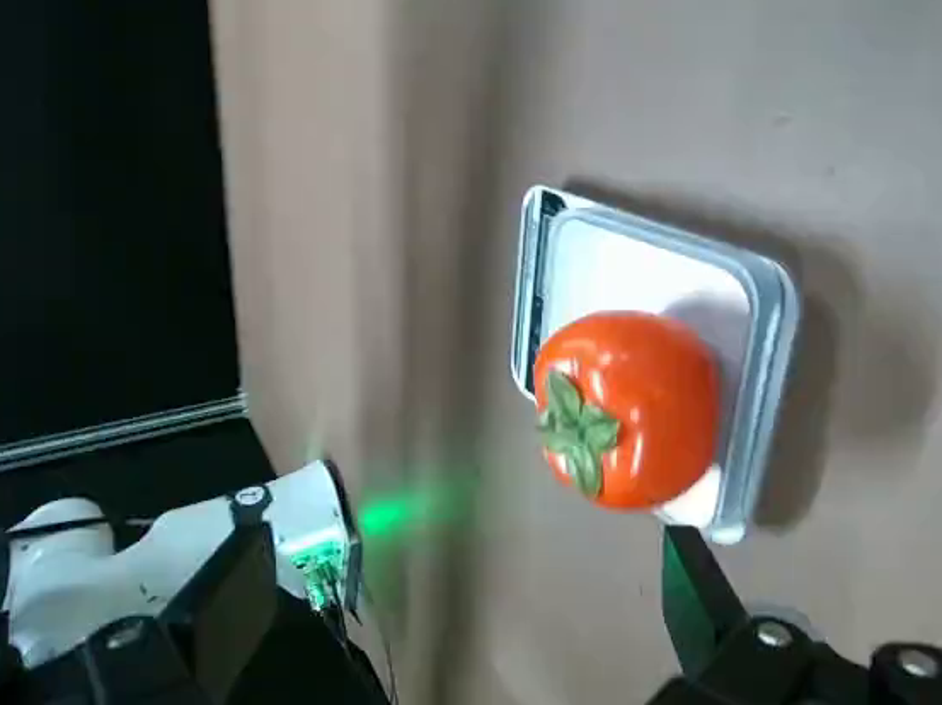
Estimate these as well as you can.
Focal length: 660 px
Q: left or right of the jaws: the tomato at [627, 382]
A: right
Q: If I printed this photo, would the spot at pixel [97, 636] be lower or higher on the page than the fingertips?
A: lower
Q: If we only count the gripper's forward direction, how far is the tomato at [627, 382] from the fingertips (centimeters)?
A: 10.5 cm
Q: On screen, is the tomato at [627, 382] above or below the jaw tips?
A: above
